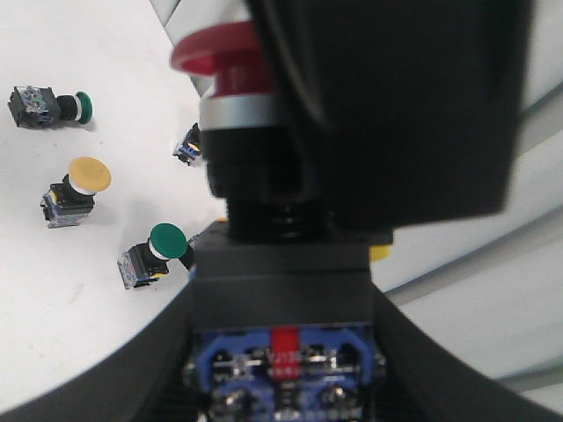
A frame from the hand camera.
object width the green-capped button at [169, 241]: 0.038 m
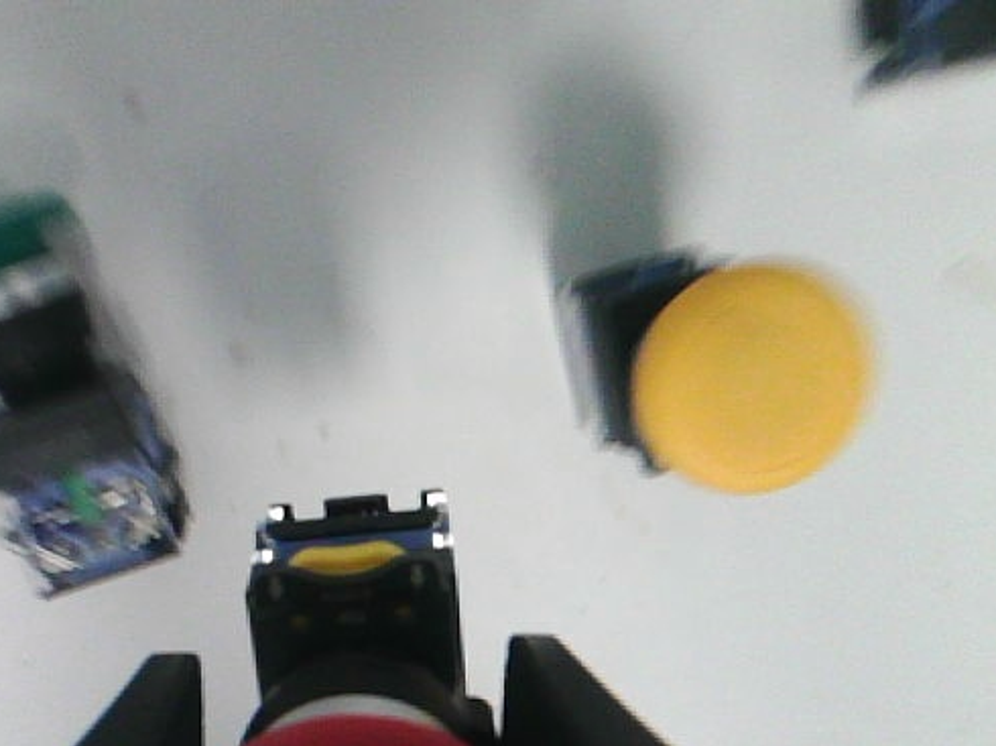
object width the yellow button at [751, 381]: 0.038 m
